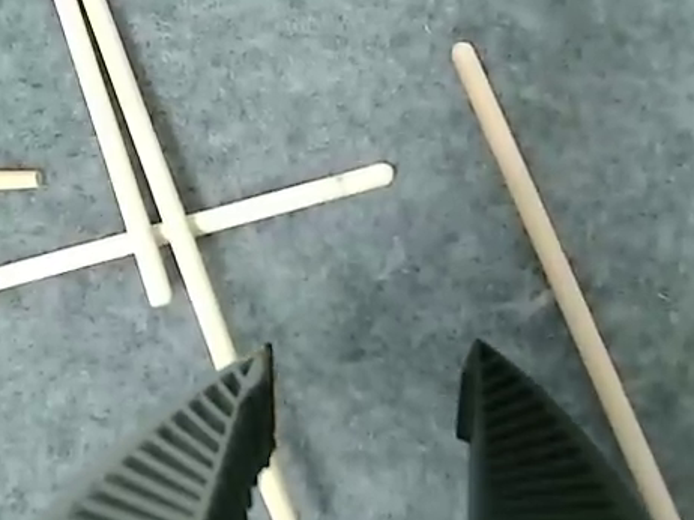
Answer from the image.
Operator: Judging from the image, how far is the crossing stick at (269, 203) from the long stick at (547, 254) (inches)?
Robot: approximately 2.7 inches
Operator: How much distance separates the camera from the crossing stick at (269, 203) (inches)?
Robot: approximately 6.6 inches
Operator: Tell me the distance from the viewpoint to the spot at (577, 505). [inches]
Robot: approximately 3.4 inches
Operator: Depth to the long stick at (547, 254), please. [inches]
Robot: approximately 6.5 inches
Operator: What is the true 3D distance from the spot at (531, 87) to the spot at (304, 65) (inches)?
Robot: approximately 2.3 inches
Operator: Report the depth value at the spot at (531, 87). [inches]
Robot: approximately 6.7 inches
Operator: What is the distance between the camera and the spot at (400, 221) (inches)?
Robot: approximately 6.6 inches
